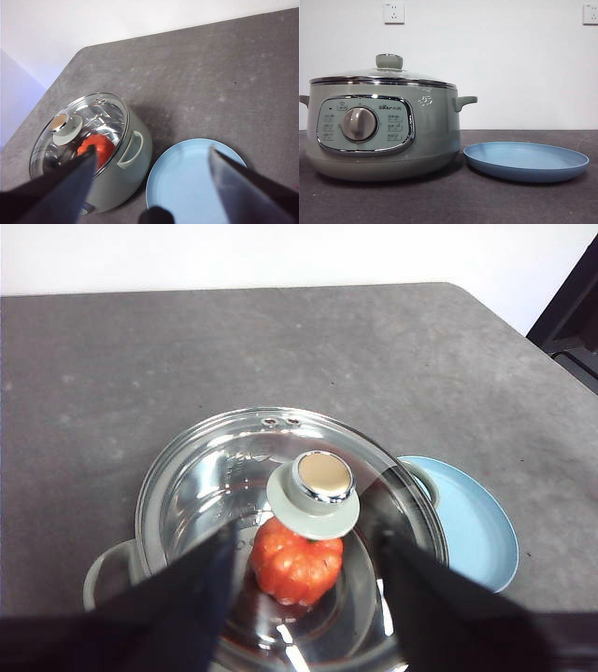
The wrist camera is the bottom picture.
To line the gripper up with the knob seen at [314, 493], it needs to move 0.006 m to the right.
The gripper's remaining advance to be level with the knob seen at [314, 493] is 0.139 m.
